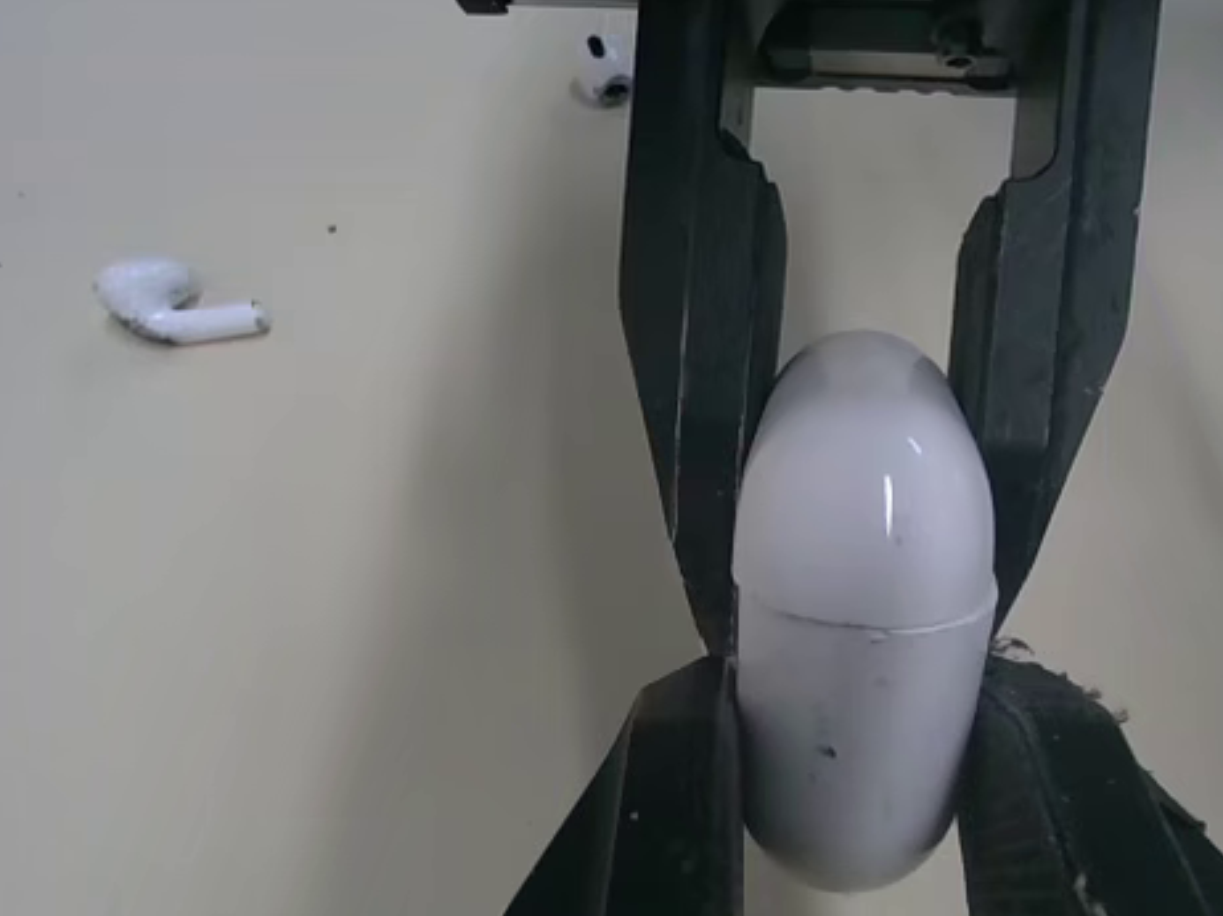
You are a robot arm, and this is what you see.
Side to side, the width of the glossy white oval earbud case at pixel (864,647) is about 2.0 centimetres.
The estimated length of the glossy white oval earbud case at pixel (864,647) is 4.5 centimetres.
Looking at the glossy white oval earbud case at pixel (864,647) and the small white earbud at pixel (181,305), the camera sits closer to the glossy white oval earbud case.
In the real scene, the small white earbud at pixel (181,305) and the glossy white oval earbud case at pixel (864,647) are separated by 19.0 centimetres, point to point.
